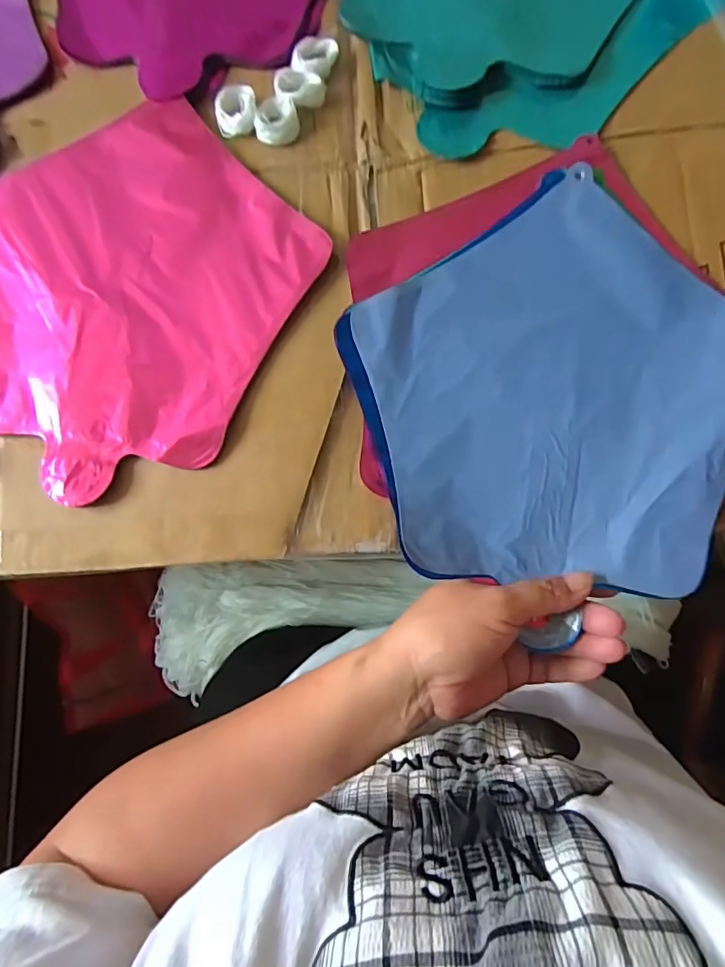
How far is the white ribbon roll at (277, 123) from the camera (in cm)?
33.1
